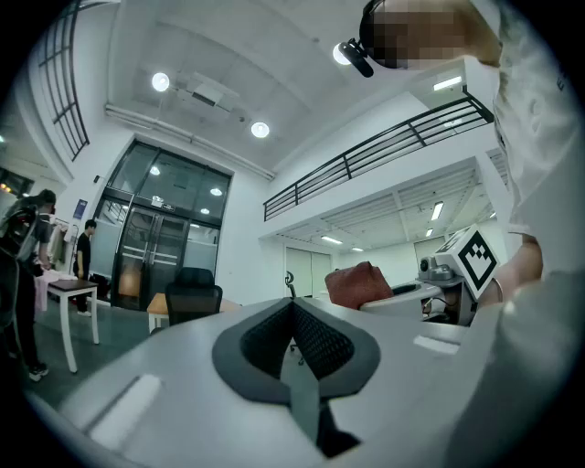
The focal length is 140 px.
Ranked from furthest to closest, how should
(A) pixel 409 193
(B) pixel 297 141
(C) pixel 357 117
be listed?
1. (B) pixel 297 141
2. (C) pixel 357 117
3. (A) pixel 409 193

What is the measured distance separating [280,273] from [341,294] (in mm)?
4777

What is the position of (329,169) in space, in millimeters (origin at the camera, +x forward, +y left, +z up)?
(2984, -865, 1424)

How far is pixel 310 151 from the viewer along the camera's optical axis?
13.253 ft

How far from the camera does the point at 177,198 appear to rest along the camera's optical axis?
10.559ft

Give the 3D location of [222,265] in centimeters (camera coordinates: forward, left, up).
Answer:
(348.4, 189.3, -94.4)

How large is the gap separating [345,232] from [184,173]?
5577 mm

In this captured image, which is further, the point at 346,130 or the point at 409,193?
the point at 346,130

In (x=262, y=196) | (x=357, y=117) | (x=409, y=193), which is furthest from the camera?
(x=262, y=196)

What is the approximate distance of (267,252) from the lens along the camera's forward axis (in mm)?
4575

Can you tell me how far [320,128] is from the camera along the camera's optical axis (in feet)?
11.60

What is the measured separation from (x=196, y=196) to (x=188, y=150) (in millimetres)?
1478

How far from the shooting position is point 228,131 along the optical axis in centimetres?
370.6

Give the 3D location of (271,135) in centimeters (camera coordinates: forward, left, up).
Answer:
(400.5, 66.1, 314.2)

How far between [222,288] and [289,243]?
2903 millimetres

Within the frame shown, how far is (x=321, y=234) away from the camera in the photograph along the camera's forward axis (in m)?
4.73

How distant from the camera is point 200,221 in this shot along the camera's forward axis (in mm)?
3527

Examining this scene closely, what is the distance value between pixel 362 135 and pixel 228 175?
4385 mm

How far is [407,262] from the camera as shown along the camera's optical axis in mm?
5207

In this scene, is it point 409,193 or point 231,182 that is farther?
point 231,182

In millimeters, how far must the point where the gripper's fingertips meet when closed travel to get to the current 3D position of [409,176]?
2504

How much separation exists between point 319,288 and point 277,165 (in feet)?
18.26

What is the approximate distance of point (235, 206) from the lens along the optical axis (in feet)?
13.70

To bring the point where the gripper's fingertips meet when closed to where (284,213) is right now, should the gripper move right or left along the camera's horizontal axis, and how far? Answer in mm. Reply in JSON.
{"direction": "left", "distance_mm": 203}

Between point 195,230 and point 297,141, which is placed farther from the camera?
point 297,141

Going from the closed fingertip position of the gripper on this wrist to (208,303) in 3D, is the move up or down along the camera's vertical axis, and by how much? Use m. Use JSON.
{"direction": "down", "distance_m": 0.613}

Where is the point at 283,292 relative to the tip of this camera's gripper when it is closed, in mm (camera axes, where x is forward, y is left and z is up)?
(4508, 297, -2096)
